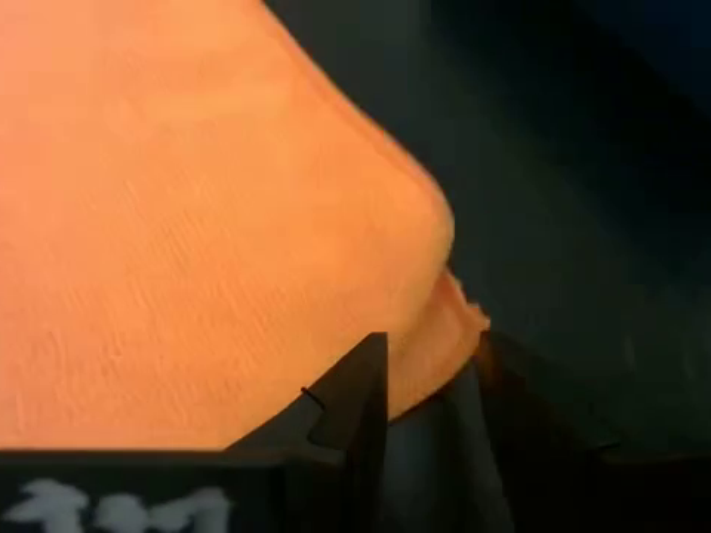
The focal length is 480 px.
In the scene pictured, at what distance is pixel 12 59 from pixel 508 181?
17.8 centimetres

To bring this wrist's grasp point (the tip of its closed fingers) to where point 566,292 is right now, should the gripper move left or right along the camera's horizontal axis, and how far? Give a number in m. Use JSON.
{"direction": "right", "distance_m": 0.044}

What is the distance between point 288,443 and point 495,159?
12.9cm

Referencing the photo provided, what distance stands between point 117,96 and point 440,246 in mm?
121

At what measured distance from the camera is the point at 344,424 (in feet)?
0.21

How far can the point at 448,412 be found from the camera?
4.63 inches

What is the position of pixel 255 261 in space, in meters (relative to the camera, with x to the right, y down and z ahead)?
(-0.028, -0.001, 0.136)

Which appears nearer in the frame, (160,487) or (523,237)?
(160,487)

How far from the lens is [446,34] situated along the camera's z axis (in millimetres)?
194

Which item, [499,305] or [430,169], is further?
[430,169]

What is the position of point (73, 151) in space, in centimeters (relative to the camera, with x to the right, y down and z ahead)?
(-8.9, -3.6, 15.6)

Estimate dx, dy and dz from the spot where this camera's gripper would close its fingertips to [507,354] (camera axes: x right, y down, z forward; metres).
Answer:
(0.011, -0.002, -0.019)

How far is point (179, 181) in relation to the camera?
151 mm

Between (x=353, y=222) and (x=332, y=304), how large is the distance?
0.03 m

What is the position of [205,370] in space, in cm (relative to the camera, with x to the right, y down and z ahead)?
(-3.7, 2.6, 12.1)

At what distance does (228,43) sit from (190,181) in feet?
0.21

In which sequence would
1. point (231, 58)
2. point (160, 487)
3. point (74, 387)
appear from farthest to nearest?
point (231, 58) → point (74, 387) → point (160, 487)

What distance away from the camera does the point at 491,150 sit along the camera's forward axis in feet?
0.53

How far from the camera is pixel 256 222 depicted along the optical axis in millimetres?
143

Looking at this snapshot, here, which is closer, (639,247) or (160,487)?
(160,487)

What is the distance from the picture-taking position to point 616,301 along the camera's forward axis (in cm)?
13.4

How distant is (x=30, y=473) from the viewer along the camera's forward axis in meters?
0.04

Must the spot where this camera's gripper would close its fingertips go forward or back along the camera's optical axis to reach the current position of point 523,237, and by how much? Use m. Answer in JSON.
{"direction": "forward", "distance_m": 0.036}

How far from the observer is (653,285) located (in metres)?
0.14

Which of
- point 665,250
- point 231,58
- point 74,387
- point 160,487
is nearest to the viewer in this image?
point 160,487

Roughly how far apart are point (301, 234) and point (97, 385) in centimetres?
6.4

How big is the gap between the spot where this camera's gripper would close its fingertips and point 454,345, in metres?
0.02
